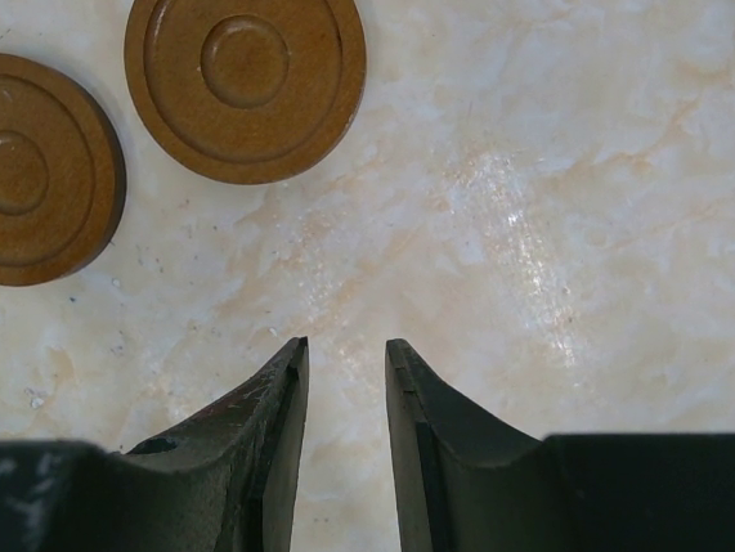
Q: Find the distance between point x=314, y=44 and the camera.
A: 22.0cm
Q: How far off is point x=649, y=146 from whoever took this picture?
A: 22.9cm
Q: how far apart point x=314, y=44 and point x=143, y=92
A: 8.0cm
Q: Quick one: depth of point x=143, y=92?
A: 22.5cm
Q: Looking at this photo, what's the depth of point x=520, y=355?
A: 24.9cm
Q: Find the depth of point x=330, y=375.
A: 25.6cm
Q: Along the viewing direction, how far away is point x=617, y=232?
A: 23.6cm
